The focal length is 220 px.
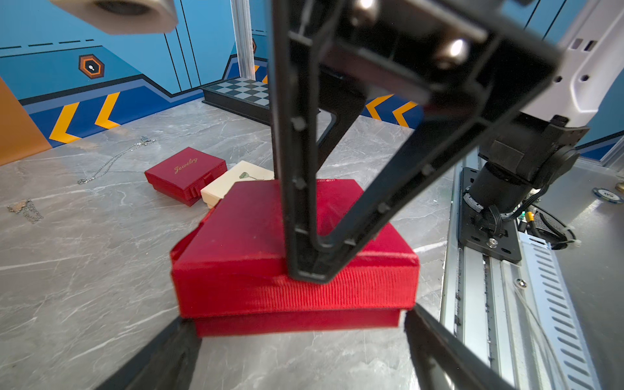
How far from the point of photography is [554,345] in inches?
8.58

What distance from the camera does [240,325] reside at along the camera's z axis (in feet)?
0.27

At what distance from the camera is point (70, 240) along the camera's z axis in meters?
0.28

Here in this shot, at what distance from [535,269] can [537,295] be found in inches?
1.63

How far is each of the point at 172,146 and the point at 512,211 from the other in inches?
23.98

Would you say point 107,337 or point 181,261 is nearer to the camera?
point 181,261

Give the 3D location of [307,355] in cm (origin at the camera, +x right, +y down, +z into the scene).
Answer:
(0.2, 14.3, 20.3)

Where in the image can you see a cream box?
[229,178]

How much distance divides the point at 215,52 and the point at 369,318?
856 mm

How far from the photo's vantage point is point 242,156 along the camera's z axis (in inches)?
17.48

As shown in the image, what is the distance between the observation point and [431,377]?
80 mm

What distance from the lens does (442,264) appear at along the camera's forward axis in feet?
0.92

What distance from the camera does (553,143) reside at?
24.0 cm

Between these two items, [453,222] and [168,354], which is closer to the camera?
[168,354]

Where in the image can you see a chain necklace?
(109, 163)

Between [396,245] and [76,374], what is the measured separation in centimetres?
28.0

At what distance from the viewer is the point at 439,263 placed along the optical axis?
281mm

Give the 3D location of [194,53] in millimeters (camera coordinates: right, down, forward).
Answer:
(-335, -390, 661)

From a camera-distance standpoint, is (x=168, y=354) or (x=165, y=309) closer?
(x=168, y=354)
